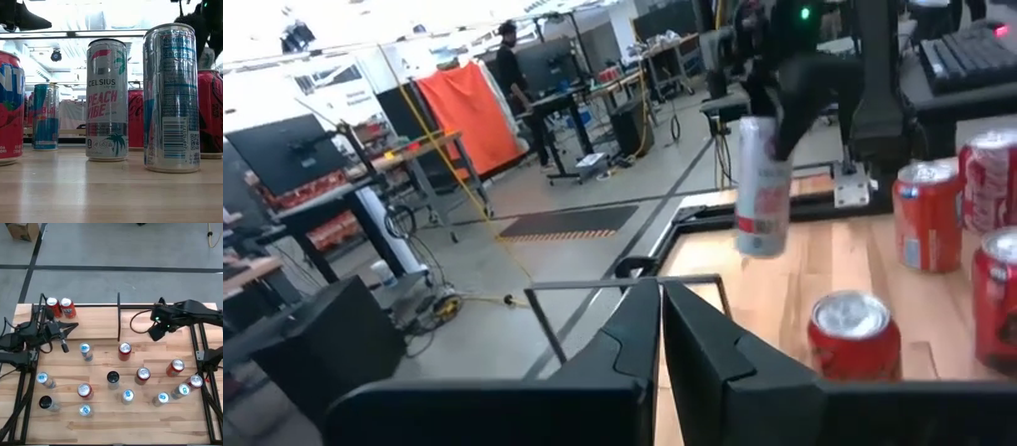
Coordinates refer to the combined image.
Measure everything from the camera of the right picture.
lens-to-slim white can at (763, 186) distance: 0.43 m
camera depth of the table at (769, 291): 0.56 m
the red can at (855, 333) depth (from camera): 0.29 m
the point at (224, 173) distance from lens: 2.41 m
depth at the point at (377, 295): 3.19 m
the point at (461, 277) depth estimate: 3.34 m
